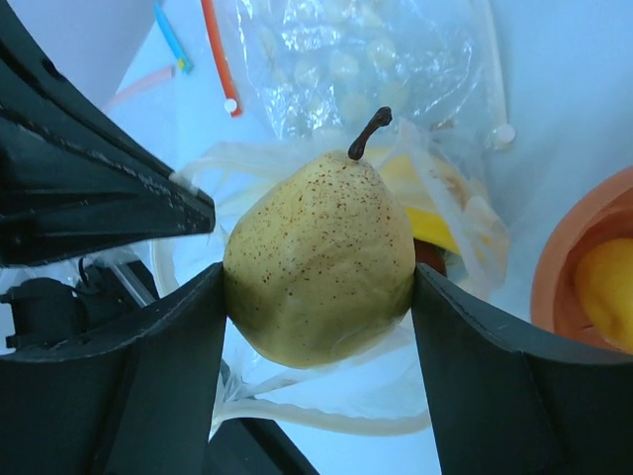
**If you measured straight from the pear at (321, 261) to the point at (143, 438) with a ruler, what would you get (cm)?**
7.1 centimeters.

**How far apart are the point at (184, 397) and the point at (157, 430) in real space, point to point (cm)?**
1.6 centimeters.

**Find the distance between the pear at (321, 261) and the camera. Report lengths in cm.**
13.3 centimeters.

